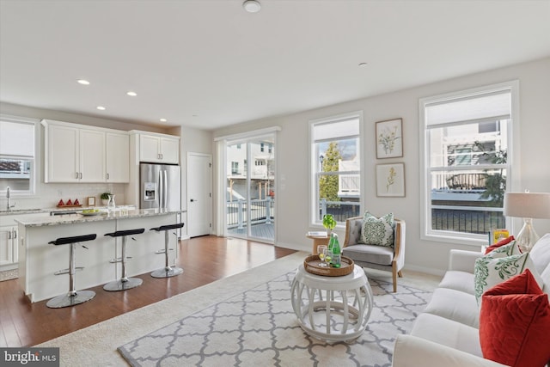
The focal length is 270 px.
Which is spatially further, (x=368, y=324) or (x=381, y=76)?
(x=381, y=76)

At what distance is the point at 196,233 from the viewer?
6496 mm

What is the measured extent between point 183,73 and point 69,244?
94.4 inches

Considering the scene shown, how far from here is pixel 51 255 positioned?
10.1 ft

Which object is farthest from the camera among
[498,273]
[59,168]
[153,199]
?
[153,199]

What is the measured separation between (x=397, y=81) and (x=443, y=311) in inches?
118

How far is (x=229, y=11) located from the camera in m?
2.20

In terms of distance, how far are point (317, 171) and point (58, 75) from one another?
4.05m

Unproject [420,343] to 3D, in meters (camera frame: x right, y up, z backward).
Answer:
(0.63, -0.69, -1.18)

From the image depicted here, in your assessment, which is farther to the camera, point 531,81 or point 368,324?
point 531,81

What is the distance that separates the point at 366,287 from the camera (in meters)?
2.20

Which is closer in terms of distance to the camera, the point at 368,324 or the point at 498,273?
the point at 498,273

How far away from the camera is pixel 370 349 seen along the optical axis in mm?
2059

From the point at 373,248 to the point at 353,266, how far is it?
1226 millimetres

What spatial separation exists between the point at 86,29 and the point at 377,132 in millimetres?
3808

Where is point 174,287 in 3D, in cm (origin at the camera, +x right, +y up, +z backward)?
(-125, -128, -338)

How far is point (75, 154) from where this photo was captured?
499 centimetres

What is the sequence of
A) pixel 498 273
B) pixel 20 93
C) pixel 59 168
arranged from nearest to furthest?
1. pixel 498 273
2. pixel 20 93
3. pixel 59 168

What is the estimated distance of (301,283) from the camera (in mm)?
2293

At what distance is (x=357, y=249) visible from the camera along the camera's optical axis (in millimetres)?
3436

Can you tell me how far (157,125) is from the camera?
631 cm

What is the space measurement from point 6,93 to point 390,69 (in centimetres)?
537

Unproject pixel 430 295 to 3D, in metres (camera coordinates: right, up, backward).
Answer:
(1.72, -1.24, -3.02)
